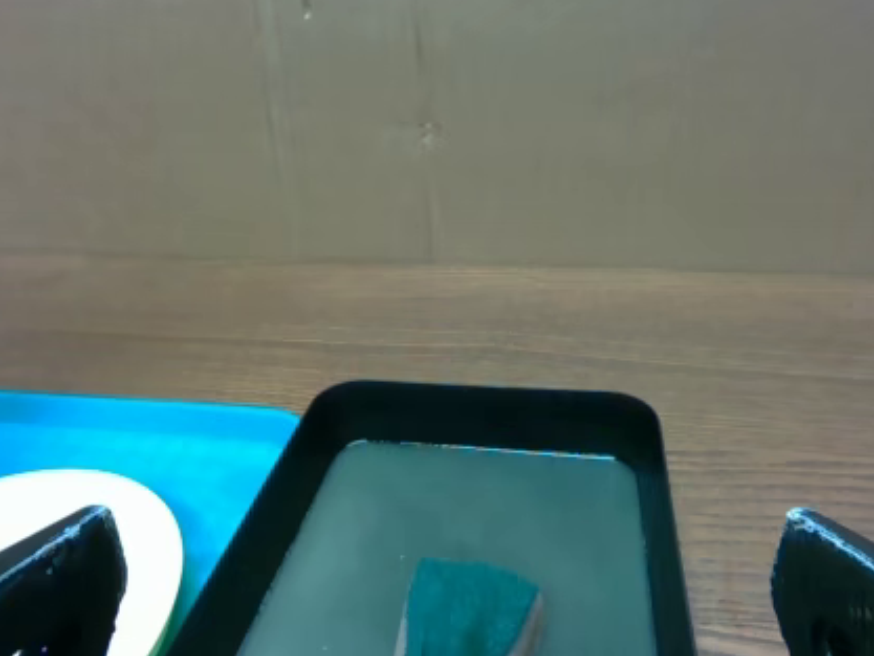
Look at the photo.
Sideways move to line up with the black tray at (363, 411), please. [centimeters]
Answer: Something like 4.8 centimeters to the left.
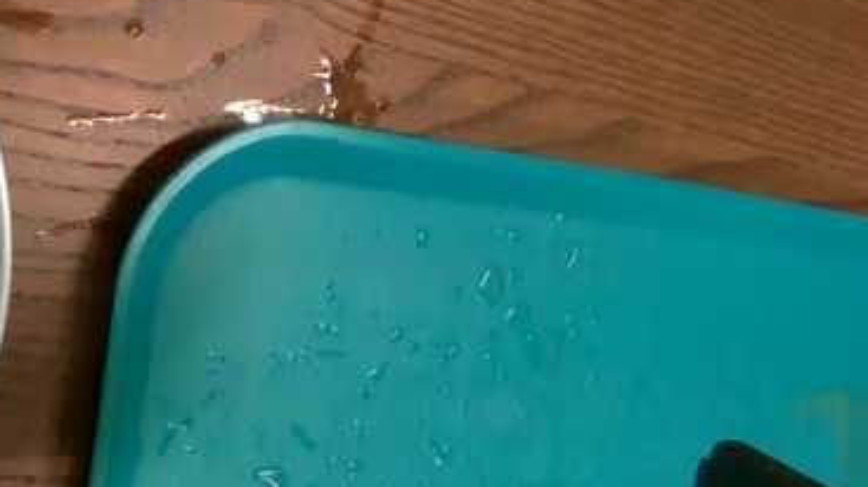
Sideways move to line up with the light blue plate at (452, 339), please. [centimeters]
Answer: Something like 4.2 centimeters to the right.
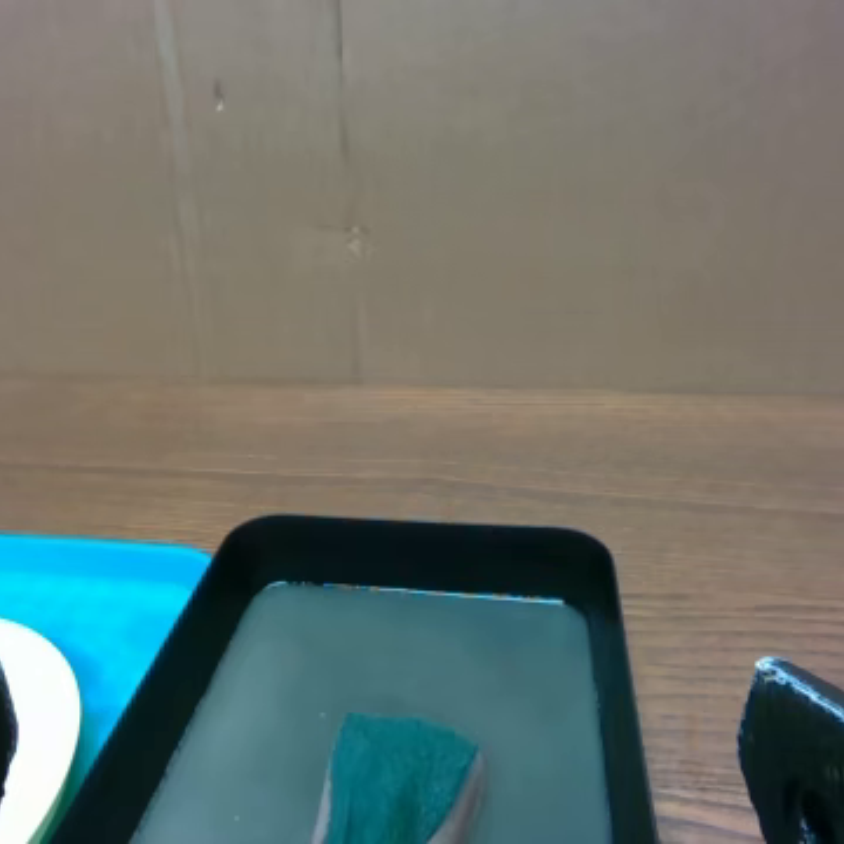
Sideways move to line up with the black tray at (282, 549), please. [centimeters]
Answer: Something like 4.8 centimeters to the left.
